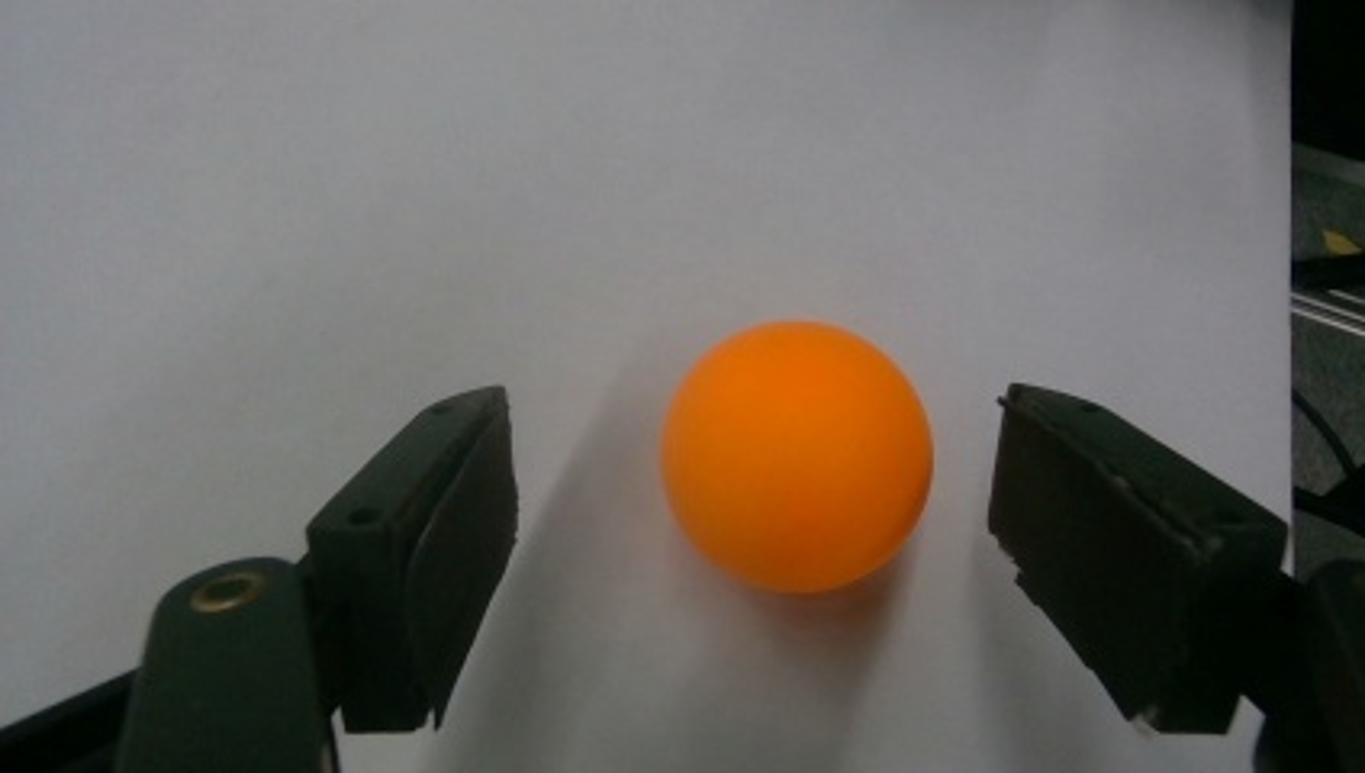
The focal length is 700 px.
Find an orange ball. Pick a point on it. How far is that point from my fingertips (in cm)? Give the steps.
Where the fingertips would meet: at (742, 433), depth ≈ 11.4 cm
Orange ball: at (800, 442), depth ≈ 9.0 cm
Ahead = object depth − fingertip depth = 9.0 − 11.4 = -2.4 cm
Right of the fingertips ≈ 0.5 cm
Down from the fingertips ≈ 0.0 cm
Total distance = √(ahead² + right² + down²) = √((-2.4)² + 0.5² + 0.0²) = 2.5 cm
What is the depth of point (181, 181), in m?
0.15
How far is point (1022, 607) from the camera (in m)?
0.12
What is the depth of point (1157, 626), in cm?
6.9
